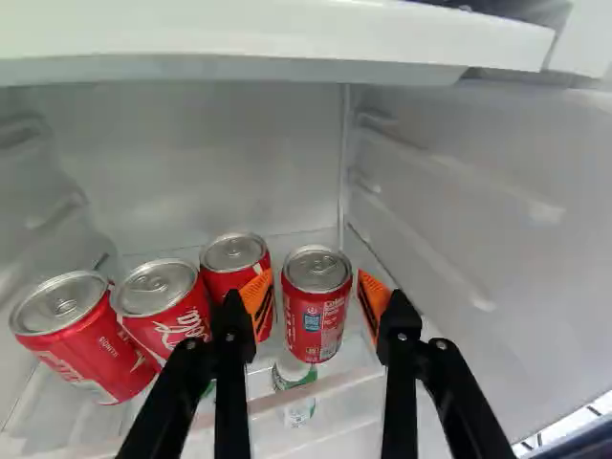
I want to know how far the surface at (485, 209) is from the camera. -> 17.4 cm
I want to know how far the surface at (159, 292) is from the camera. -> 15.4 cm
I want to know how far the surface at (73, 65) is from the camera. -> 6.2 cm
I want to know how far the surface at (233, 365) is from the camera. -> 10.7 cm
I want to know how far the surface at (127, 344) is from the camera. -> 16.5 cm
